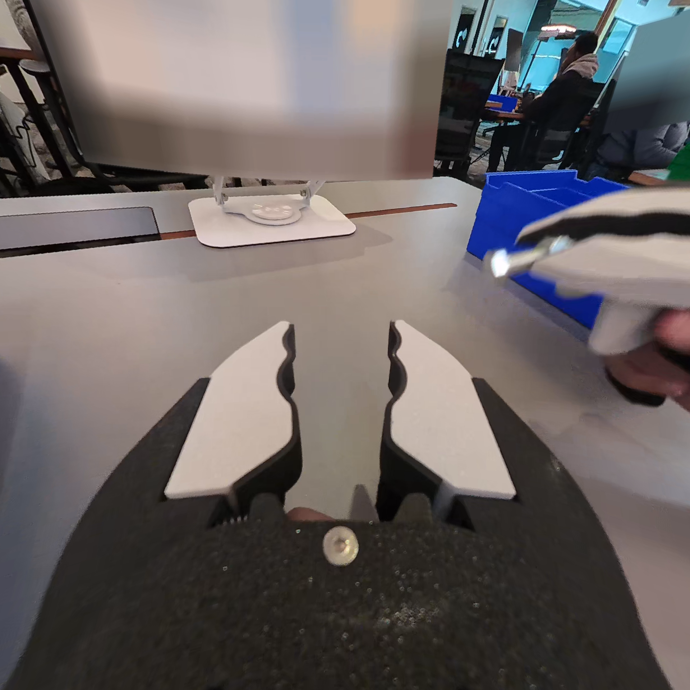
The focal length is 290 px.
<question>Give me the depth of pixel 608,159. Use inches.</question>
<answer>61.5</answer>
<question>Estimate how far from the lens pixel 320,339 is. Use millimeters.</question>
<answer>269</answer>
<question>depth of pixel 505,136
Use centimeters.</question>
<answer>313.4</answer>
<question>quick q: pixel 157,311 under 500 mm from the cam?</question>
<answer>yep</answer>
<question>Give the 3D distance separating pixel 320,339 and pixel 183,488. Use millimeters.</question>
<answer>210</answer>
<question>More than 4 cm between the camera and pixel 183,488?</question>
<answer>yep</answer>
